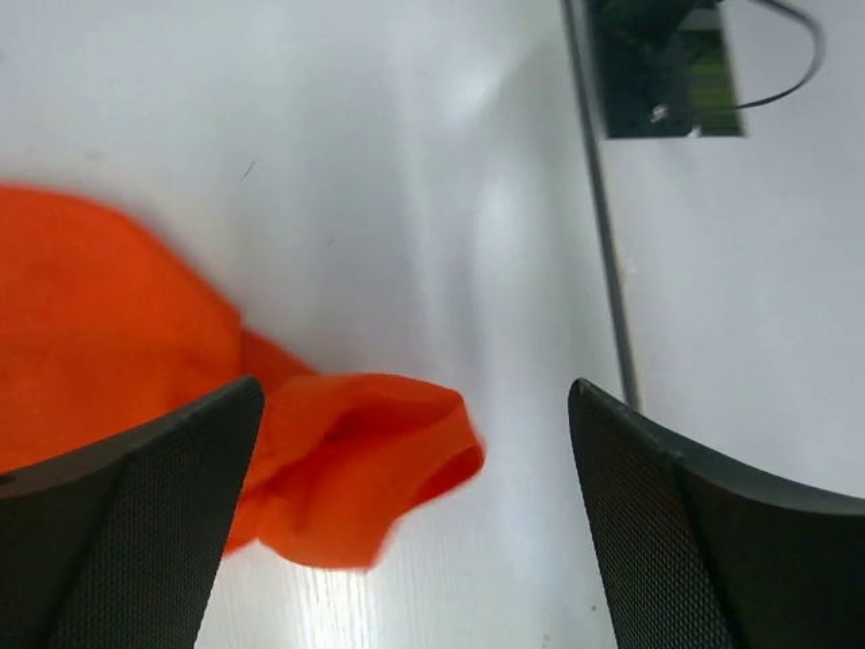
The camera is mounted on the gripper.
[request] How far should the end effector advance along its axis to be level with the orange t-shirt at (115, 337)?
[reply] 4.5 inches
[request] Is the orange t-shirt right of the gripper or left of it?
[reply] Left
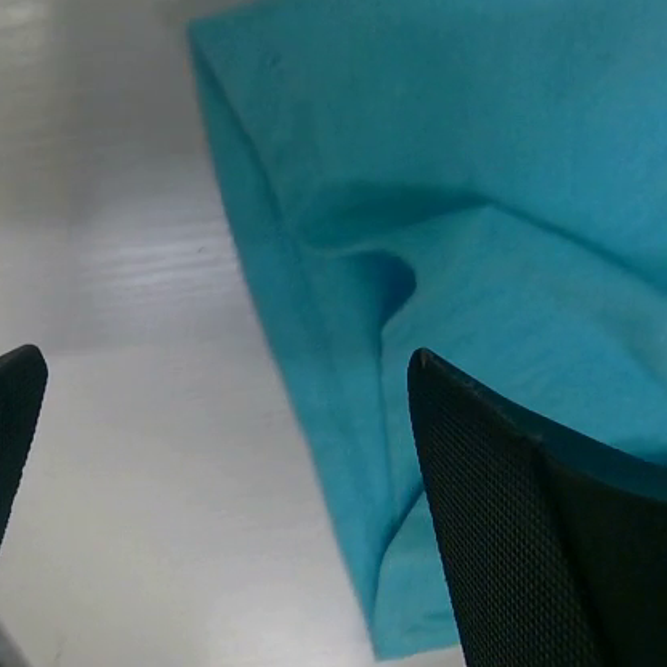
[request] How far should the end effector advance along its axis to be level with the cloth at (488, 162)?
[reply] 2.1 inches
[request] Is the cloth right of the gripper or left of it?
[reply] Right
